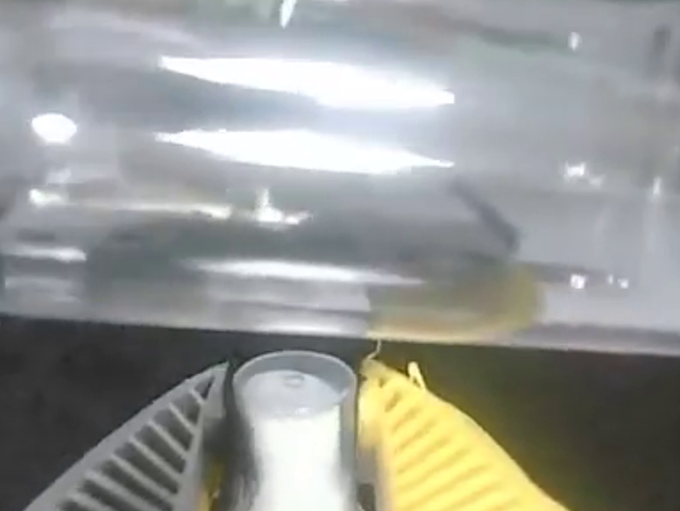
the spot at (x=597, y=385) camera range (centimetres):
13
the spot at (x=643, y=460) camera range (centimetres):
14
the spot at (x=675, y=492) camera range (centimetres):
14
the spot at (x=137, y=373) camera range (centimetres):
12
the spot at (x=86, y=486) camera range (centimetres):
10
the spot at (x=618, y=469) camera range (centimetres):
14
